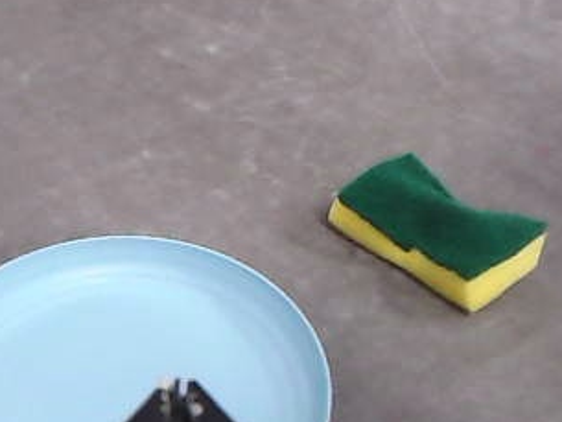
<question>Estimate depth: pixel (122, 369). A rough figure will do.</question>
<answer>16 in</answer>
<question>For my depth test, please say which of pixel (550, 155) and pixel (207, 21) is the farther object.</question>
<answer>pixel (207, 21)</answer>
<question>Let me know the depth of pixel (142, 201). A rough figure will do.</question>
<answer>21 in</answer>
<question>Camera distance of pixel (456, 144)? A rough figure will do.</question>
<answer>24 in</answer>
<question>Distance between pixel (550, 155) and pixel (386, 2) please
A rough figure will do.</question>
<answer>10 in</answer>
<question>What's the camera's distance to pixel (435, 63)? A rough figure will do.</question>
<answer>28 in</answer>
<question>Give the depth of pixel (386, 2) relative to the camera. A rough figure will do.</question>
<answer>31 in</answer>
